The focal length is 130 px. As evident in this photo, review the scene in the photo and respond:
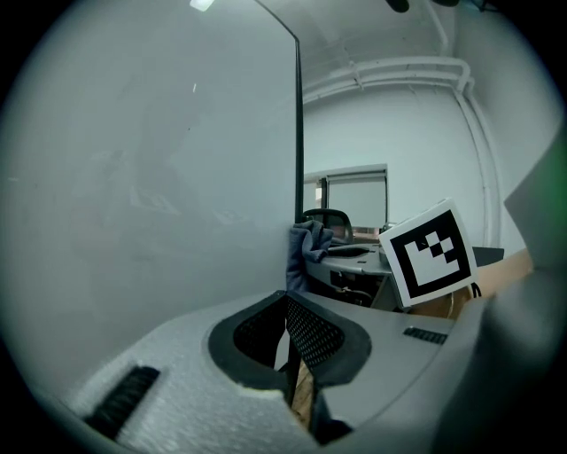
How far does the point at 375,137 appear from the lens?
117.6cm

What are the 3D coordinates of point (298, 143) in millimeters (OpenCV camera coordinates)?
(25, -157, 223)

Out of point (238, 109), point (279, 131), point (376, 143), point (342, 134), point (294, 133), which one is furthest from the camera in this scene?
point (342, 134)

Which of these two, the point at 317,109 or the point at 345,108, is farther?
the point at 317,109

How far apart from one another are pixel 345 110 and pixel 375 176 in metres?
0.95

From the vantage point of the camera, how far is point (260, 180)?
6.76 inches

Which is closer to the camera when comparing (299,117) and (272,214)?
(272,214)

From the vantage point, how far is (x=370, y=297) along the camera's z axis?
4.56 inches

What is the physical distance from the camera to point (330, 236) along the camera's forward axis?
19.9 centimetres

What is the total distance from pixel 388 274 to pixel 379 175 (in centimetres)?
170.5

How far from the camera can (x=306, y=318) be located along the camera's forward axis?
7.7 cm

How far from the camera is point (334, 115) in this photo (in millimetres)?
1401

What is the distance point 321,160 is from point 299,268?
68.20 inches

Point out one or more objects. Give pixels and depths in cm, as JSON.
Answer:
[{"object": "cloth", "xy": [305, 252], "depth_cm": 18.1}]

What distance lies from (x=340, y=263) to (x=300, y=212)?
12.3 cm

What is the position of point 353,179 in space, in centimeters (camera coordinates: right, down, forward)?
(85.0, -59.3, 148.2)

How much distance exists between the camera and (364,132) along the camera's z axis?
1233mm

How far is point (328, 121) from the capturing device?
1.46 metres
